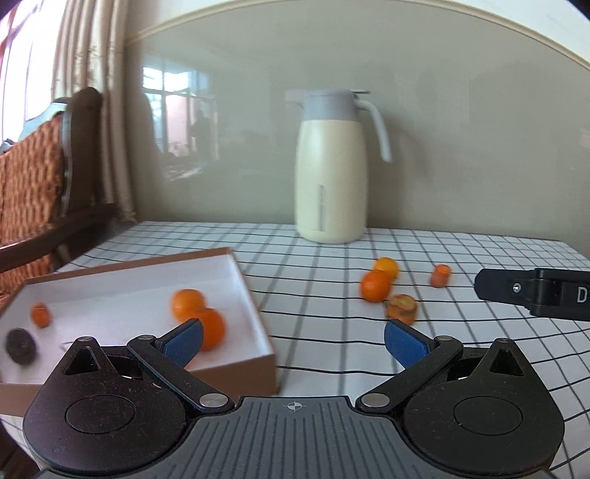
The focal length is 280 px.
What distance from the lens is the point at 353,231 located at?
482mm

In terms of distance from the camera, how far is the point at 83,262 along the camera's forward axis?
41.9 centimetres

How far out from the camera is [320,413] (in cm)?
5.6

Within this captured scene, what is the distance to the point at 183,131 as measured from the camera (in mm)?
593

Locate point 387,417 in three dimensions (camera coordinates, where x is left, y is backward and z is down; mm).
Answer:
(-22, -54, 38)

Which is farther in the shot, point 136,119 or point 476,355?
point 136,119

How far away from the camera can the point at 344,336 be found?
26.1cm

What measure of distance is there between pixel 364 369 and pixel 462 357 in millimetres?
153

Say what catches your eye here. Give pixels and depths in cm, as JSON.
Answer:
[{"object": "dark polished wood chair", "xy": [85, 155], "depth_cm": 52.5}, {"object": "cream jug", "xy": [332, 177], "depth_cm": 43.8}, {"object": "checked cloth", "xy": [479, 329], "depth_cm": 24.7}, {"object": "brown cardboard box", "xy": [258, 369], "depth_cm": 17.7}, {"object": "glossy wall panel", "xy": [236, 147], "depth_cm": 58.9}]

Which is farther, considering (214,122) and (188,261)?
(214,122)

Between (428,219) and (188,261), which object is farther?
(428,219)

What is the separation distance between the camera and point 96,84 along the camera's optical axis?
50.3 centimetres

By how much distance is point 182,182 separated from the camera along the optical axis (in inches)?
25.38

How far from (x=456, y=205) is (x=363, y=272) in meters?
0.342

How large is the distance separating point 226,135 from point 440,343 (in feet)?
2.031

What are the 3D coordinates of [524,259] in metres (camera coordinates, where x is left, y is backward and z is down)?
(-0.450, -0.399, 0.008)

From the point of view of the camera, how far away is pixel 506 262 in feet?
1.280

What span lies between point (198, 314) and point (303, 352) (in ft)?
0.334
